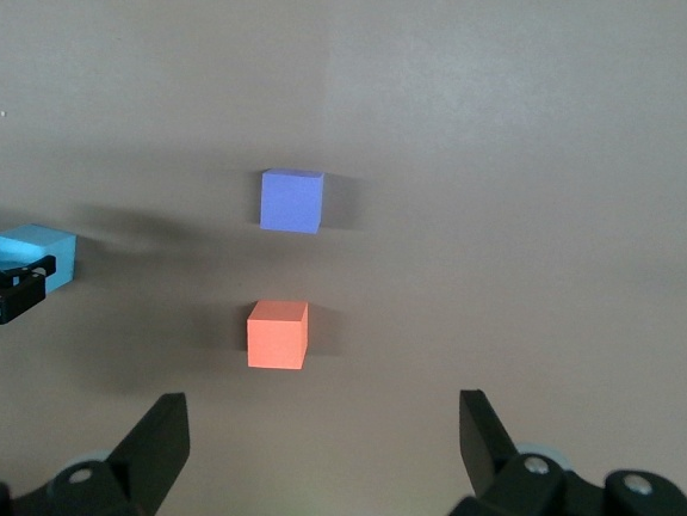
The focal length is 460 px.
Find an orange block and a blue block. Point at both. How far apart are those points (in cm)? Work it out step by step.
Orange block: pixel (278, 333), depth ≈ 52.5 cm
Blue block: pixel (35, 252), depth ≈ 50.3 cm
Gap across the image ≈ 28.1 cm
Depth gap = 52.5 − 50.3 = 2.2 cm
Distance = √(gap across the image² + depth gap²) = √(28.1² + 2.2²) = 28.2 cm
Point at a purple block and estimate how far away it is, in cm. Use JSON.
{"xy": [292, 201], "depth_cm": 48.6}
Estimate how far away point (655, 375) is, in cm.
58.8
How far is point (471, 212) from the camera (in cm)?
54.5
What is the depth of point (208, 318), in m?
0.587
